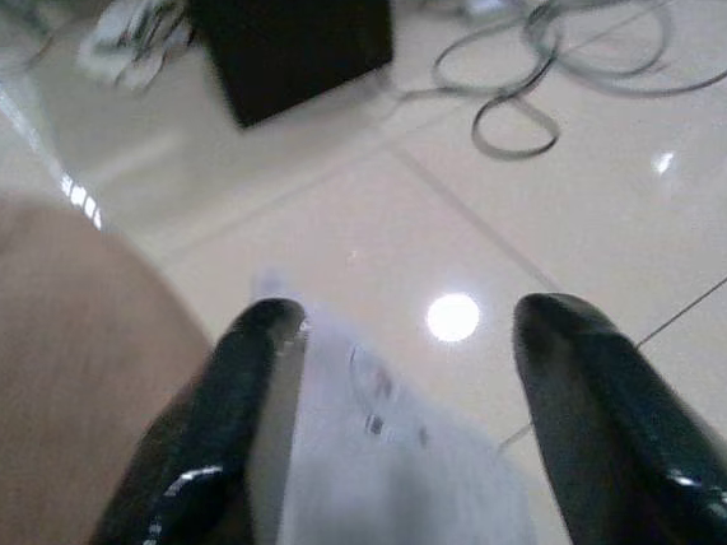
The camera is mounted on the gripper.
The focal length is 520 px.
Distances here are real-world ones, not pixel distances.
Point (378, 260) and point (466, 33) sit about 0.613m from each other.
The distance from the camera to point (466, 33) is 1.101m.
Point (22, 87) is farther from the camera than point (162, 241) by 0.327m.
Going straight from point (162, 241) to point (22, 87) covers 0.664m.
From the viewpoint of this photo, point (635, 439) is 0.059m away.
